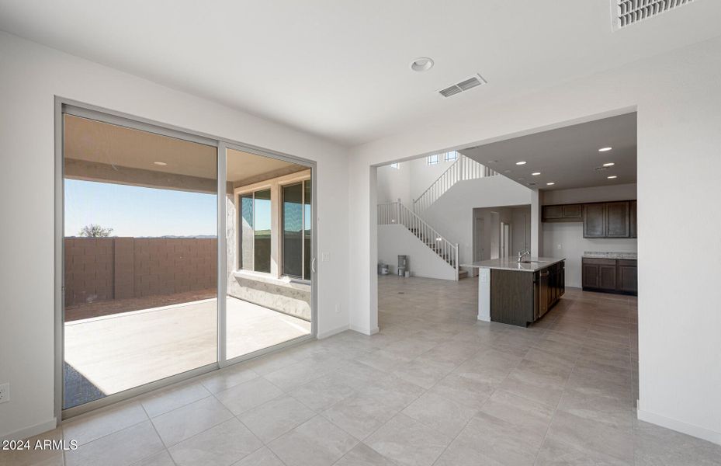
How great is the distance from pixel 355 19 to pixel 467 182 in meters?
9.24

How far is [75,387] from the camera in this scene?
8.23 ft

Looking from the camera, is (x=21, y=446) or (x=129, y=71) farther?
(x=129, y=71)

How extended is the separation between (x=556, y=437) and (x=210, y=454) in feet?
8.00

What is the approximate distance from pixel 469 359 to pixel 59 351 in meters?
3.93

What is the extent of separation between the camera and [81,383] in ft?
8.32

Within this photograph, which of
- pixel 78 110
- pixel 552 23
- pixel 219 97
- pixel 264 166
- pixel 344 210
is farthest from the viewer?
pixel 344 210

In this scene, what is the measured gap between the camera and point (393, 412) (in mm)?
2484

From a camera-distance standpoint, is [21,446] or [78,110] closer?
[21,446]

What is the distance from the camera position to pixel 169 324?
3.08 metres

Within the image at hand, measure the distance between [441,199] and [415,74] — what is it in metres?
8.92

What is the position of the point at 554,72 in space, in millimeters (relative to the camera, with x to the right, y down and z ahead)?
(1723, -1423, 2660)

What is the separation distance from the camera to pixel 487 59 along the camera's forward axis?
8.11 feet

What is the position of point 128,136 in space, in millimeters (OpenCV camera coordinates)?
(-2166, -902, 2797)

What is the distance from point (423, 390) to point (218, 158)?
3224 mm

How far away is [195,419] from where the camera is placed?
7.91 ft

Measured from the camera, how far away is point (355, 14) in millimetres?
1956

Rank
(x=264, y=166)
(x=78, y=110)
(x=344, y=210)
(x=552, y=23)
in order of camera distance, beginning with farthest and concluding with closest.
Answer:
(x=344, y=210)
(x=264, y=166)
(x=78, y=110)
(x=552, y=23)

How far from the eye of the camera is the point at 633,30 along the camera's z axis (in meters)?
2.12

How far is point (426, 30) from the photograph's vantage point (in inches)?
83.4

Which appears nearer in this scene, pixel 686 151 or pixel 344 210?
pixel 686 151

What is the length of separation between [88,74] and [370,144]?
10.5 feet

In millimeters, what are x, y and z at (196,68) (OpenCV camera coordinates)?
(-1411, -1415, 2582)
